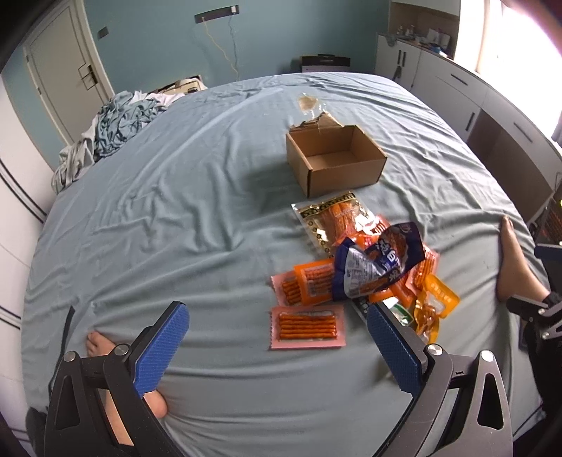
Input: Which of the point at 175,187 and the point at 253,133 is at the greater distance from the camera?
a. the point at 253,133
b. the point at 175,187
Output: a
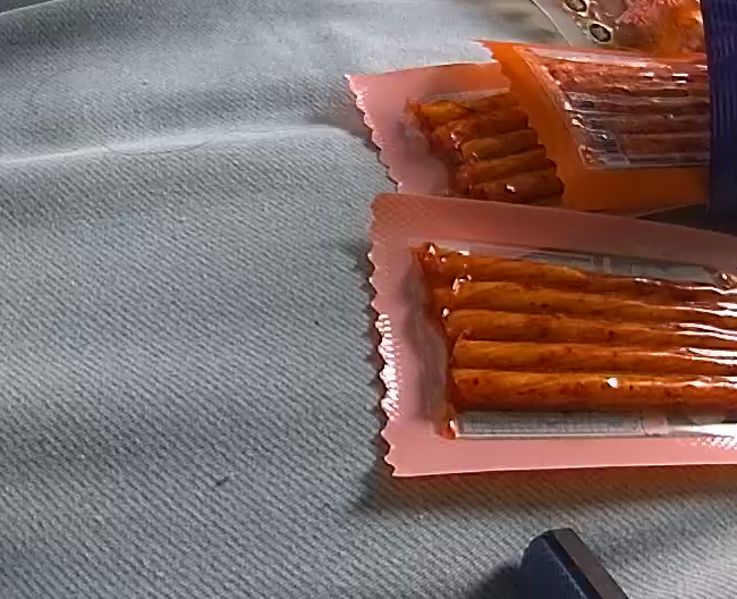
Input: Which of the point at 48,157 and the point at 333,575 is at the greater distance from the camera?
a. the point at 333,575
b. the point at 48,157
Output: b
